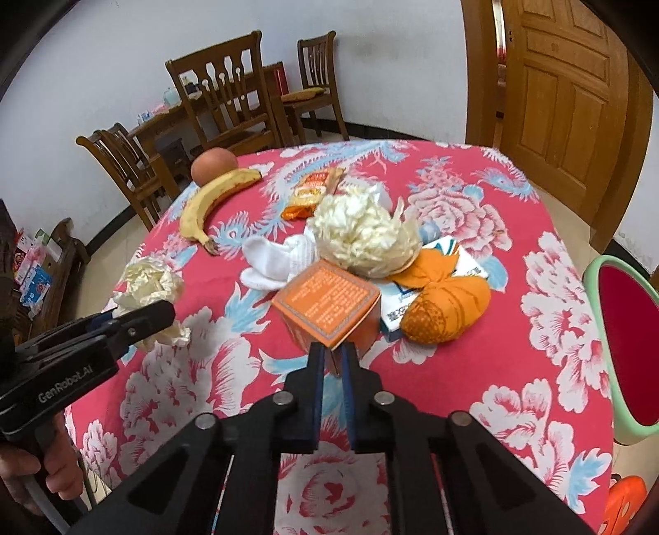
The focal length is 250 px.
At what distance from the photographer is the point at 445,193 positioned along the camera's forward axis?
25.7cm

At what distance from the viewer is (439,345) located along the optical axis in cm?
15.6

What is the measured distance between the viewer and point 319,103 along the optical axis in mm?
1380

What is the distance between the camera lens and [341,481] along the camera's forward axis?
11.5cm

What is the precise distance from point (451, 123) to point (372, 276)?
148.6 cm

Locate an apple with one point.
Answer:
(214, 165)

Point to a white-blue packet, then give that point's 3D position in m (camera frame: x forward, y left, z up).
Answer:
(470,264), at (0.168, -0.104, 0.017)

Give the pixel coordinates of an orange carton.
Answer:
(325,305)

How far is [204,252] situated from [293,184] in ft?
0.479

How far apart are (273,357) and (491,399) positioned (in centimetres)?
15.2

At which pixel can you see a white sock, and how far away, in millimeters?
(272, 264), 178 millimeters

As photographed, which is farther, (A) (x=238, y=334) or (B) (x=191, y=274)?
(B) (x=191, y=274)

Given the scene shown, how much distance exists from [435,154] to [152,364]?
0.445 meters

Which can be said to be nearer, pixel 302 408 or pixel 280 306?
pixel 302 408

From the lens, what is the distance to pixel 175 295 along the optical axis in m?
0.143

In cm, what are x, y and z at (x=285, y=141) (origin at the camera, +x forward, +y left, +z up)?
(128.3, 25.9, 84.1)

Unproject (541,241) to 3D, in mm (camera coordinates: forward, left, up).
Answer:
(191, -219, 47)

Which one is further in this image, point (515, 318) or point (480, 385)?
point (515, 318)

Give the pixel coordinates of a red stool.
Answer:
(626, 350)

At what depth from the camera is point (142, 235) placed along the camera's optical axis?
160.4cm

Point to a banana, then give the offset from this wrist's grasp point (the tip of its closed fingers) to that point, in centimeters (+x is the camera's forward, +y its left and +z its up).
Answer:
(214,198), offset (17.3, 15.7, 15.6)

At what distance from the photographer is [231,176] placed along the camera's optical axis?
31.1 centimetres

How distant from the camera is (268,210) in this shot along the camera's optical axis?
28.8cm
